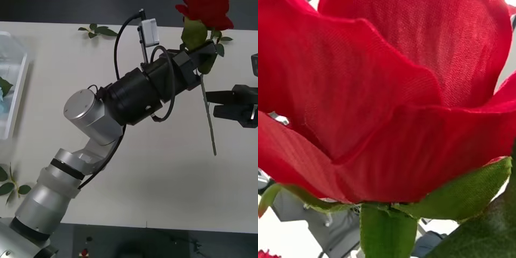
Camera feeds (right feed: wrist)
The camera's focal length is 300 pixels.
### Which of the two, point (x=326, y=257) or point (x=342, y=225), is further from the camera?
Point (x=342, y=225) is further.

### Checking: how far is point (x=271, y=246) from my camera right now?
Close to 64.1 cm.

### How far is point (x=326, y=257) away from point (x=342, y=225)?
The distance is about 341.2 cm.

